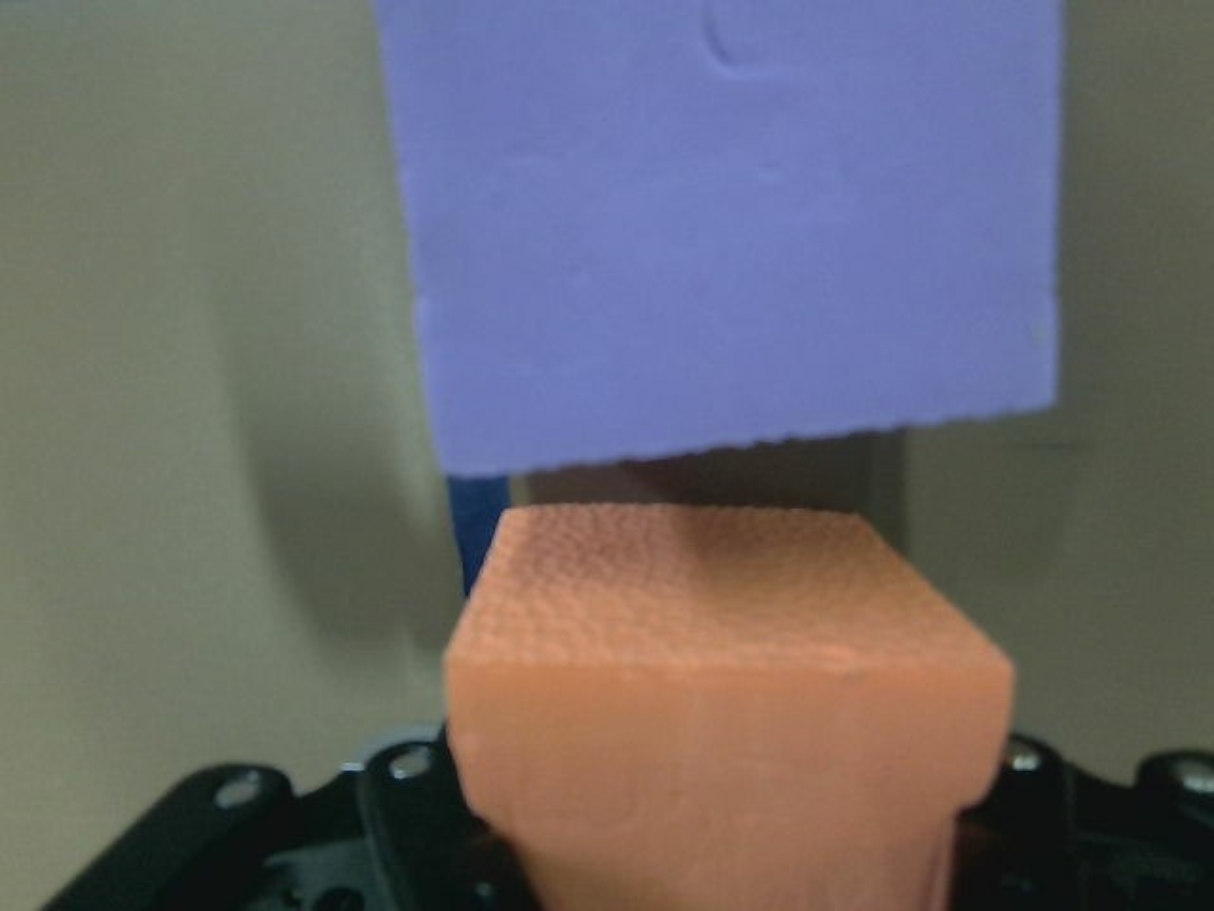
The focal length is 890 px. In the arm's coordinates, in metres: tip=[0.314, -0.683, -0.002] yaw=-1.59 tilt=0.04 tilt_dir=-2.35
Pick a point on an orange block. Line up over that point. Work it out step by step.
Orange block: pixel (727, 710)
Where the gripper would land: (686, 668)
Offset right in the picture ≈ 0.001 m
Offset up in the picture ≈ 0.025 m (measured parallel to the ground, though from here the point appears below the landing spot)
Picture right, in the arm's axes = (cos(yaw), sin(yaw)) = (cos(-1.59), sin(-1.59)) = (-0.019, -1.000)
Picture up, in the arm's axes = (-sin(yaw), cos(yaw)) = (1.000, -0.019)
Move = offset right × picture right + offset up × picture up = 0.001 × (-0.019, -1.000) + 0.025 × (1.000, -0.019) = (0.025, -0.001) m
New position = tip + move = (0.314, -0.683) + (0.025, -0.001) = (0.339, -0.684) m
Length of the move = √(0.025² + (-0.001)²) = 0.025 m
Lined up to begin with (within 0.02 m)? 0.025 ≥ 0.02, so no
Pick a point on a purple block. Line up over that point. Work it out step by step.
Purple block: pixel (710, 223)
Where the gripper would land: (686, 668)
Offset right in the picture ≈ -0.002 m
Offset up in the picture ≈ 0.076 m
Picture right, in the arm's axes = (cos(yaw), sin(yaw)) = (cos(-1.59), sin(-1.59)) = (-0.019, -1.000)
Picture up, in the arm's axes = (-sin(yaw), cos(yaw)) = (1.000, -0.019)
Move = offset right × picture right + offset up × picture up = -0.002 × (-0.019, -1.000) + 0.076 × (1.000, -0.019) = (0.076, 0.001) m
New position = tip + move = (0.314, -0.683) + (0.076, 0.001) = (0.390, -0.682) m
Length of the move = √(0.076² + 0.001²) = 0.076 m
Lined up to begin with (within 0.02 m)? 0.076 ≥ 0.02, so no
